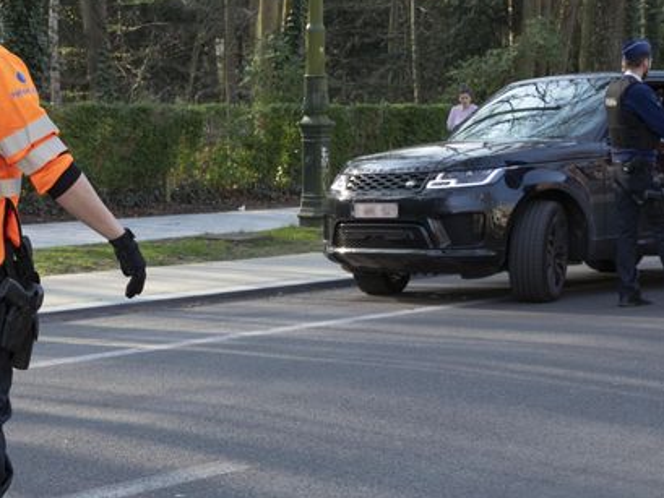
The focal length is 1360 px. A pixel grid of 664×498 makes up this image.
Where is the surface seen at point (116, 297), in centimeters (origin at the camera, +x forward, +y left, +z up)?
(1071, 171, -39)

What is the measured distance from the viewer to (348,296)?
451 inches

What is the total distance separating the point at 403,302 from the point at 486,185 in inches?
51.2

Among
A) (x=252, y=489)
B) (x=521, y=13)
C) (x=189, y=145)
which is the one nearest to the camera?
(x=252, y=489)

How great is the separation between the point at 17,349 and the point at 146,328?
556 centimetres

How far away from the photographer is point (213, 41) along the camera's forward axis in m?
43.3

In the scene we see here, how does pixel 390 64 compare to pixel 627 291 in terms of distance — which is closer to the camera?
pixel 627 291

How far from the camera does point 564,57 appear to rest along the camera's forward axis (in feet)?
93.9

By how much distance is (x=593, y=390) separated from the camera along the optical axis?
7.29m

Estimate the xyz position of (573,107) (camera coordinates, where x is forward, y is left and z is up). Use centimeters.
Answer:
(1134, -200, 117)

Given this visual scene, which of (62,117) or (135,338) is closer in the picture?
(135,338)

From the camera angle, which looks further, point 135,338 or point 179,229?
point 179,229

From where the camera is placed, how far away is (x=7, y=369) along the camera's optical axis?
13.4 ft

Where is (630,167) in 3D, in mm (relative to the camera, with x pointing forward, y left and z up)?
(10257, -2223, 606)

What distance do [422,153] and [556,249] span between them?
127 centimetres

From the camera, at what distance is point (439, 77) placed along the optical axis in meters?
40.5

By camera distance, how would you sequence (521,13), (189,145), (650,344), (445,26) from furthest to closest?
(445,26), (521,13), (189,145), (650,344)

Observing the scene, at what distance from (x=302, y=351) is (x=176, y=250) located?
5.93 m

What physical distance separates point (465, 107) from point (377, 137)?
288 cm

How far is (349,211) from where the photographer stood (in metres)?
10.6

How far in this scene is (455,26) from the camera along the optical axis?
131 ft

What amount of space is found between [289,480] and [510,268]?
527 cm

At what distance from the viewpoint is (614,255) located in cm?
1100
